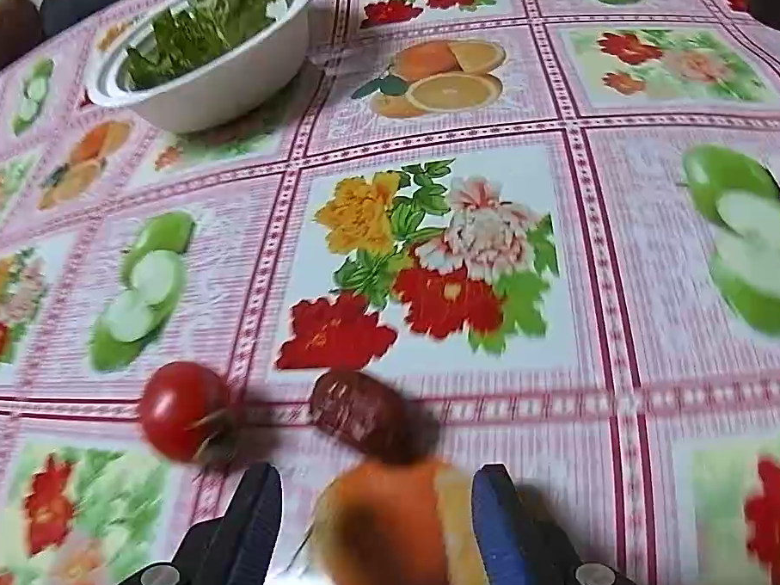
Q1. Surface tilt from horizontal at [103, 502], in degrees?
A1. roughly 0 degrees

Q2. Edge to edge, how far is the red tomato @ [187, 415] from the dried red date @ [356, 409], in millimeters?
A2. roughly 22 mm

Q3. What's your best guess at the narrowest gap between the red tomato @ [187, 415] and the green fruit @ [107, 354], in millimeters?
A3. roughly 53 mm

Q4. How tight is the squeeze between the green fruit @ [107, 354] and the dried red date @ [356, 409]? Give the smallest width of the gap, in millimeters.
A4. roughly 93 mm

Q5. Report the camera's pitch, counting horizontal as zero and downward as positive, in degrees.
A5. roughly 50 degrees

